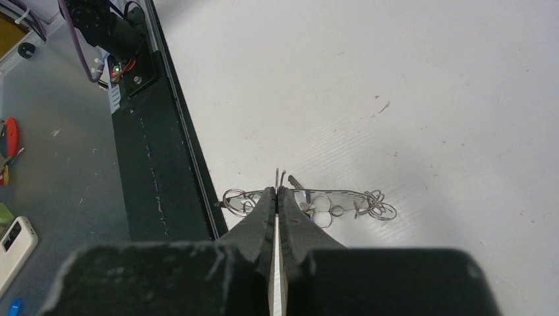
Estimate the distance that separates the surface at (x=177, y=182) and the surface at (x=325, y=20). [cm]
30.4 centimeters.

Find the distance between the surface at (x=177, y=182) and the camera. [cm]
40.7 centimeters.

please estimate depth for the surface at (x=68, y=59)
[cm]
62.7 centimeters.

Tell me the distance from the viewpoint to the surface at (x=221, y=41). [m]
0.448 meters.

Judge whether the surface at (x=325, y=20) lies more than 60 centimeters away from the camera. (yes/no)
No.

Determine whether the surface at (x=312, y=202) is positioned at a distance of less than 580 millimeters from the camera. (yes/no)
Yes.

